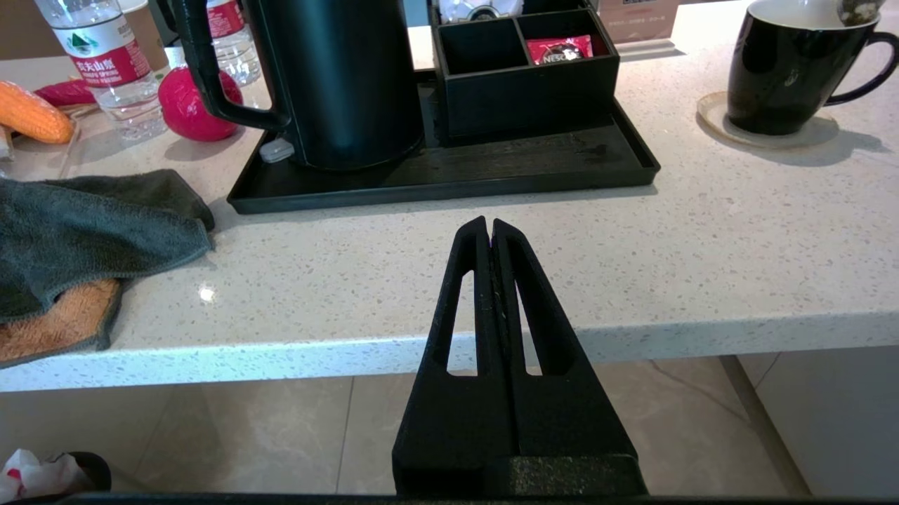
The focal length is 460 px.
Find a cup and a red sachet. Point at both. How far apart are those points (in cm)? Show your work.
Cup: pixel (797, 50), depth ≈ 35.6 cm
Red sachet: pixel (550, 50), depth ≈ 46.2 cm
Difference across the image ≈ 17.8 cm
Depth difference = 46.2 − 35.6 = 10.6 cm
Total distance = √(difference across the image² + depth difference²) = √(17.8² + 10.6²) = 20.7 cm
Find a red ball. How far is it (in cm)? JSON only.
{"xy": [192, 121], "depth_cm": 42.9}
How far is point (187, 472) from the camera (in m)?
1.07
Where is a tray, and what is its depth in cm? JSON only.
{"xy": [598, 156], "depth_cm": 40.8}
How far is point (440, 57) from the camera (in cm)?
42.5
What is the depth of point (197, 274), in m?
0.33
